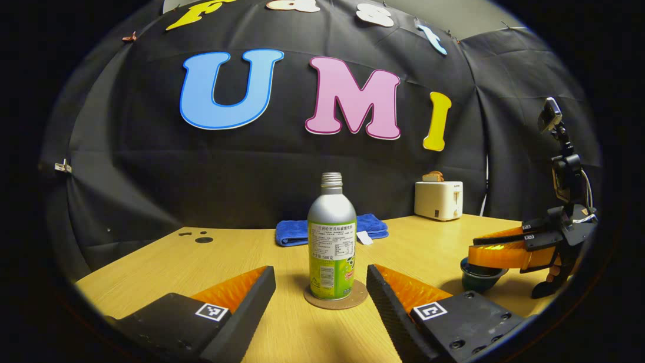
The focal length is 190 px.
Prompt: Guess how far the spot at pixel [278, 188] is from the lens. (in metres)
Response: 0.558

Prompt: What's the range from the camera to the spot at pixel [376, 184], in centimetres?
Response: 63.8

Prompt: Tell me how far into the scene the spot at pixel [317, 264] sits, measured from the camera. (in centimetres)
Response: 21.9

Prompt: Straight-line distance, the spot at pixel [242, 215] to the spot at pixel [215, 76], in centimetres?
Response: 50.9

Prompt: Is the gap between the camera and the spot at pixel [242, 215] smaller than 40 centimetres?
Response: no

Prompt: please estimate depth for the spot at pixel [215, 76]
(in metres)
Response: 0.424

